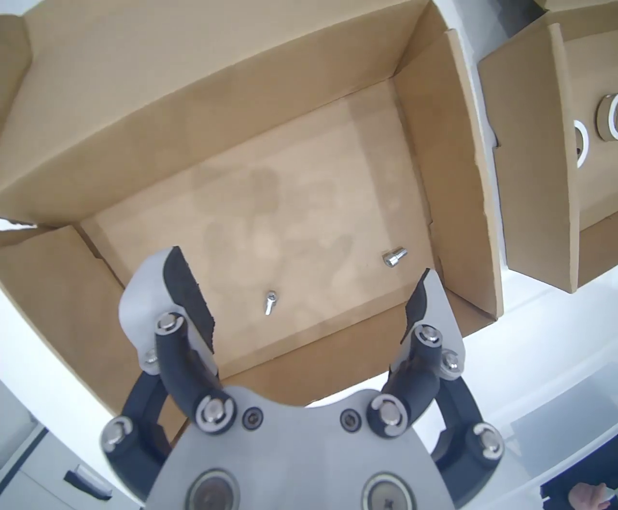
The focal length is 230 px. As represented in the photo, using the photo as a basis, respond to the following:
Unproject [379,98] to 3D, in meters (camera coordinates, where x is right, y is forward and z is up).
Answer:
(0.065, 0.184, 0.131)

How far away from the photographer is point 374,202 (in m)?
0.209

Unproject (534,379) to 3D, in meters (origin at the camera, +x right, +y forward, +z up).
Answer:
(0.351, 0.315, -0.182)

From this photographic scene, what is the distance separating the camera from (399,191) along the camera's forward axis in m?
0.208

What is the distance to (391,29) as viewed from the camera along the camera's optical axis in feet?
0.429

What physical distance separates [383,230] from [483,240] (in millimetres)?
78

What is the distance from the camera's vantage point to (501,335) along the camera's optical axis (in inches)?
10.91

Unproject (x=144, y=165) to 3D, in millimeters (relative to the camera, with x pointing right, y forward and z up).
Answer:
(-112, 160, 66)

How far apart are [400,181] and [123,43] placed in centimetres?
21.3

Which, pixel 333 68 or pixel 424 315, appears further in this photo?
pixel 333 68

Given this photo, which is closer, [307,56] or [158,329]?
[158,329]

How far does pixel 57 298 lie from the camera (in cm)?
15.8

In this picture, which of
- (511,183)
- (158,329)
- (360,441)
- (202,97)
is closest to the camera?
(360,441)

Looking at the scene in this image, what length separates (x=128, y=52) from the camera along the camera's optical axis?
11.4 cm

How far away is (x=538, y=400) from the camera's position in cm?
33.4

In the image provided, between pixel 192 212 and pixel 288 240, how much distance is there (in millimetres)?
87

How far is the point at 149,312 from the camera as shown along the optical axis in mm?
88

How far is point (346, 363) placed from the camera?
8.26 inches

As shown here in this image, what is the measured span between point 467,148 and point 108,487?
3.127 feet

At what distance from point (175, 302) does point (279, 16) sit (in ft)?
0.515

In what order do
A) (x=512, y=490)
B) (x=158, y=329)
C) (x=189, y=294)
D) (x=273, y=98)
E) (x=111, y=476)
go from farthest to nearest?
1. (x=512, y=490)
2. (x=111, y=476)
3. (x=273, y=98)
4. (x=189, y=294)
5. (x=158, y=329)

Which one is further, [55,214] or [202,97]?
[55,214]

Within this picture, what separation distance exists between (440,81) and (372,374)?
219 mm
